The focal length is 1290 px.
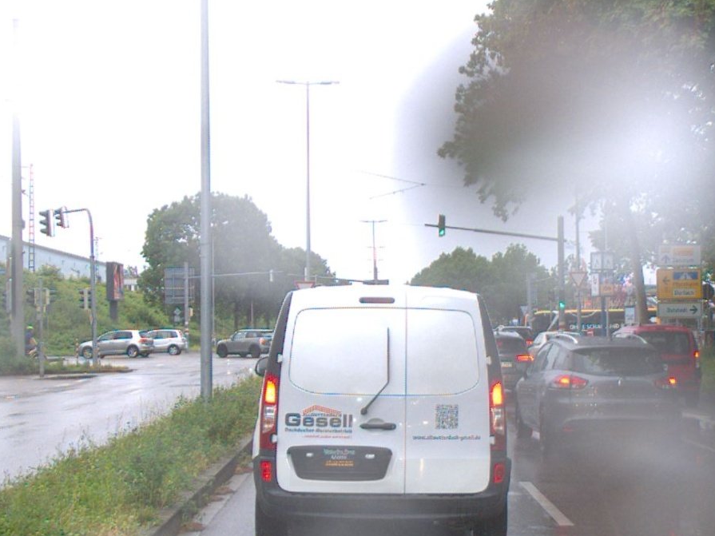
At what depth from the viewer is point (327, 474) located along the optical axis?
26.9 ft

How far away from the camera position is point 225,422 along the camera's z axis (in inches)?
561

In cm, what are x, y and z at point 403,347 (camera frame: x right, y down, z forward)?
(30, 49, 829)

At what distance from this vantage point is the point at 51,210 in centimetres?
5828

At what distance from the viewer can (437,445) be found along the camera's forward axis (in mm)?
8266

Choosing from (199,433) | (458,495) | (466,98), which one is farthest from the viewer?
(466,98)

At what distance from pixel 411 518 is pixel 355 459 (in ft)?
1.66

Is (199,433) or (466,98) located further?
(466,98)

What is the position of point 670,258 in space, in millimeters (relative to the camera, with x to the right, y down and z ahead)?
(9970, -289, 40748)

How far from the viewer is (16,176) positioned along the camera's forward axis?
5036 centimetres

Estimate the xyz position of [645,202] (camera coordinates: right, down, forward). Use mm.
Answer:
(9157, -1981, 40869)

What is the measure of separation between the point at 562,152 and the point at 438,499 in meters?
35.7

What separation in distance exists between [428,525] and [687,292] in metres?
34.0

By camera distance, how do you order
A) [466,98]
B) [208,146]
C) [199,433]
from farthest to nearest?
[466,98] → [208,146] → [199,433]

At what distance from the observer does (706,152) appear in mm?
36603

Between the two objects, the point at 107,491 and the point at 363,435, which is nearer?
the point at 363,435

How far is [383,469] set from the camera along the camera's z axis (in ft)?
26.9

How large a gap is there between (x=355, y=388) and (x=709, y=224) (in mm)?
39486

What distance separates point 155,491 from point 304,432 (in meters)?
2.03

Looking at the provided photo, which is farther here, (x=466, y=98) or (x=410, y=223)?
(x=466, y=98)

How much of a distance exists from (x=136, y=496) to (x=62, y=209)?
1888 inches

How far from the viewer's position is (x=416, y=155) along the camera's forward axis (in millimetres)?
8352

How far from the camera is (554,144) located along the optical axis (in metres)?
43.5
